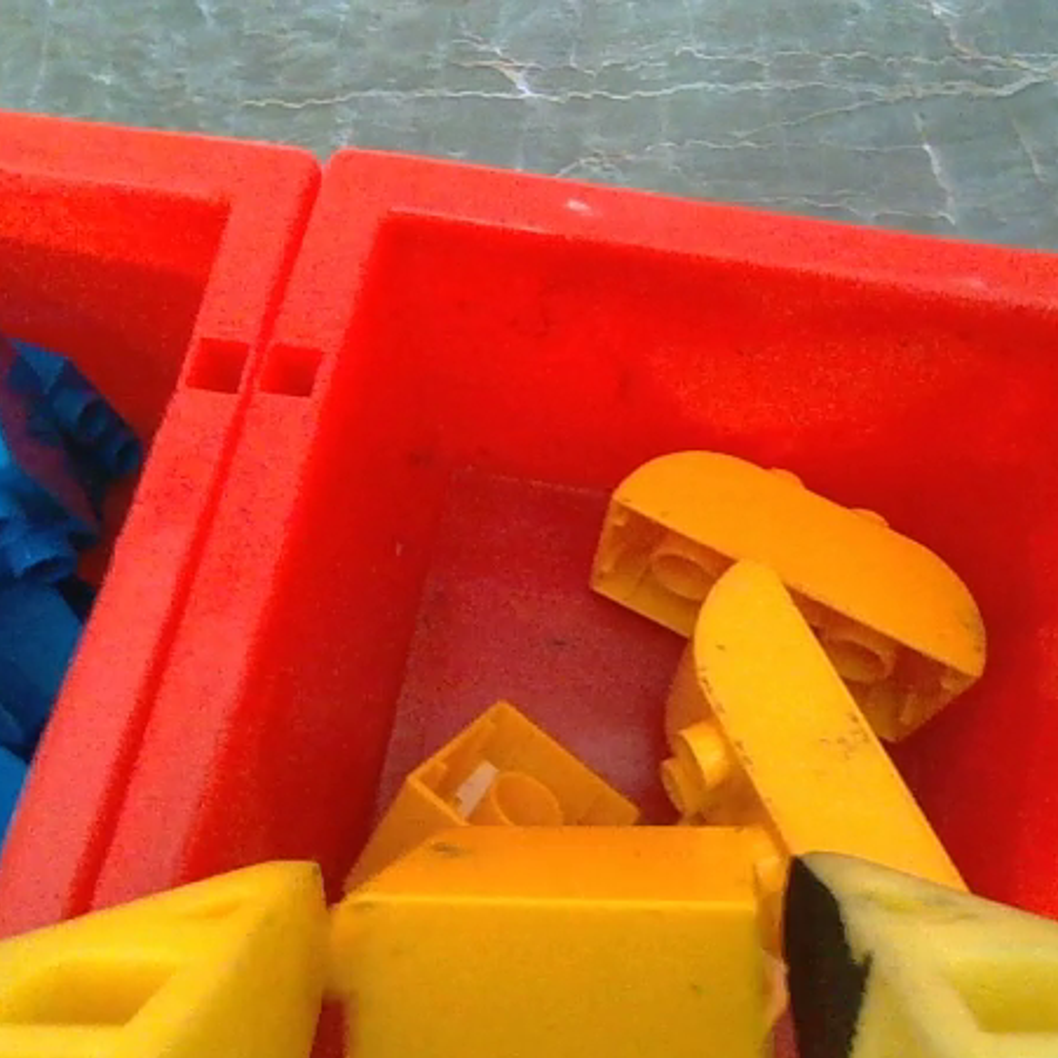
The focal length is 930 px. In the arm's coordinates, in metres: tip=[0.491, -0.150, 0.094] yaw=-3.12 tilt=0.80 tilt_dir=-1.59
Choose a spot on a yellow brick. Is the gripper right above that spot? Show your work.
Yellow brick: at (547, 986)
Spot straight below the gripper: (546, 906)
Error right in the image: about 0.000 m
Error up in the image: about -0.007 m
Image right, in the arm's axes = (cos(yaw), sin(yaw)) = (cos(-3.12), sin(-3.12)) = (-1.000, -0.022)
Image up, in the arm's axes = (-sin(yaw), cos(yaw)) = (0.022, -1.000)
Move = error right * image right + error up * image up = 0.000 * (-1.000, -0.022) + (-0.007) * (0.022, -1.000) = (0.000, 0.007) m
Goal = tip + move = (0.491, -0.150) + (0.000, 0.007) = (0.491, -0.143) m
Distance to move = sqrt(0.000^2 + 0.007^2) = 0.007 m
Lined up (within 0.02 m)? 0.007 < 0.02, so yes
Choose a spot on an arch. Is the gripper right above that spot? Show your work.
Arch: at (794, 564)
Spot straight below the gripper: (546, 906)
Error right in the image: about 0.041 m
Error up in the image: about 0.051 m
Image right, in the arm's axes = (cos(yaw), sin(yaw)) = (cos(-3.12), sin(-3.12)) = (-1.000, -0.022)
Image up, in the arm's axes = (-sin(yaw), cos(yaw)) = (0.022, -1.000)
Move = error right * image right + error up * image up = 0.041 * (-1.000, -0.022) + 0.051 * (0.022, -1.000) = (-0.040, -0.052) m
Goal = tip + move = (0.491, -0.150) + (-0.040, -0.052) = (0.451, -0.202) m
Distance to move = sqrt((-0.040)^2 + (-0.052)^2) = 0.066 m
Lined up (within 0.02 m)? 0.066 >= 0.02, so no
